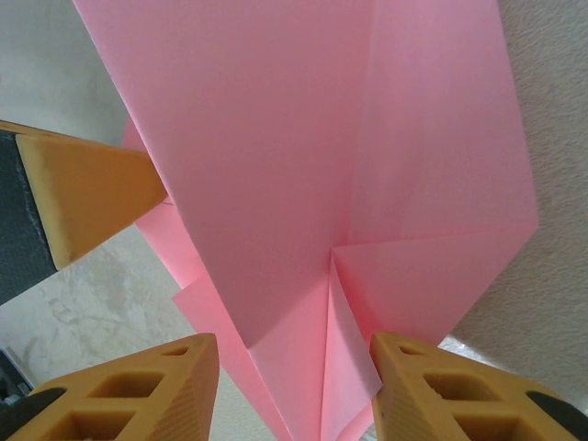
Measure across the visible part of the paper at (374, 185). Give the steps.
Actual size ≈ 12.2 cm
Endpoints: (145, 234), (526, 153)
Apparent size = sqrt((526 - 145)^2 + (234 - 153)^2) = 390 px
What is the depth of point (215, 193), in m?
0.087
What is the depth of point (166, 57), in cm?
7.6
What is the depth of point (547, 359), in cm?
8.6
